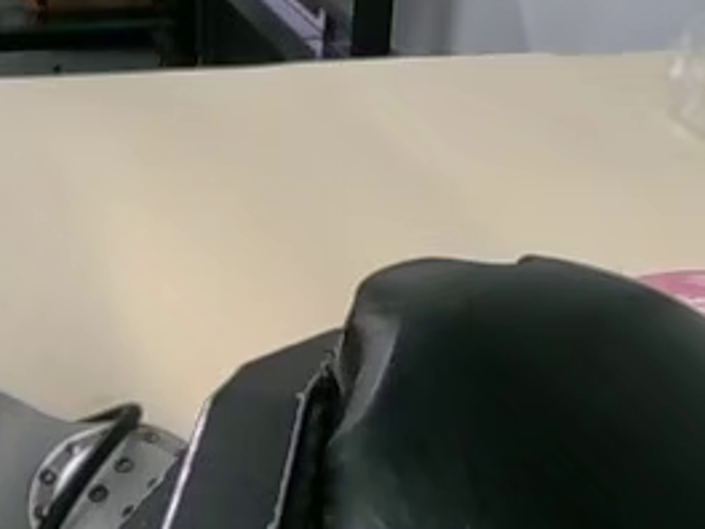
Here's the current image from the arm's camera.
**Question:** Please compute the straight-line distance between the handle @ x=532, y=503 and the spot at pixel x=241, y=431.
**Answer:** approximately 2.1 cm

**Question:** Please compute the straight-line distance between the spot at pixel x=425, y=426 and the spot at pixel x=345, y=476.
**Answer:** approximately 0.6 cm

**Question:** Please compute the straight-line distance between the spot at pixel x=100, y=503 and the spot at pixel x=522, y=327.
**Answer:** approximately 25.7 cm

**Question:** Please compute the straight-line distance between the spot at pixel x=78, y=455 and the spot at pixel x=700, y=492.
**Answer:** approximately 28.0 cm

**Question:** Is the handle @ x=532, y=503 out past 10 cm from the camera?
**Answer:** no

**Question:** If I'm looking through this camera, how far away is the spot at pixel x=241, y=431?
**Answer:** approximately 7.3 cm

